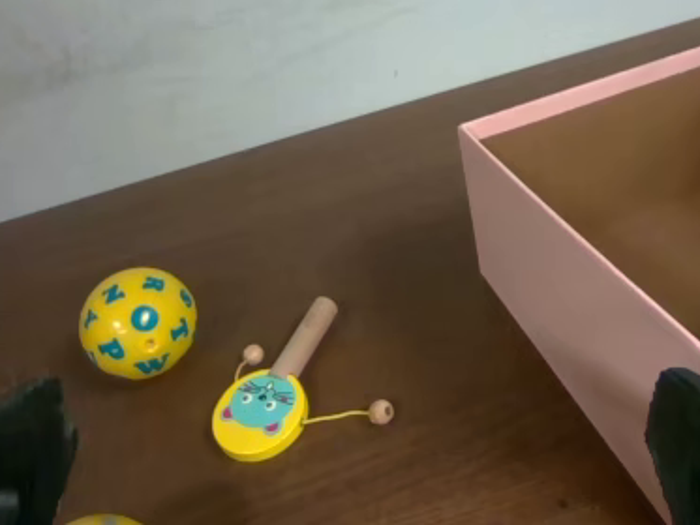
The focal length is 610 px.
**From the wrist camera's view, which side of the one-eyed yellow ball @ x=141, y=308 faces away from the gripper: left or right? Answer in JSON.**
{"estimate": "left"}

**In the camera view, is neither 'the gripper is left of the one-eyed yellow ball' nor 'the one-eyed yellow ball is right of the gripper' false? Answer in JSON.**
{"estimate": "no"}

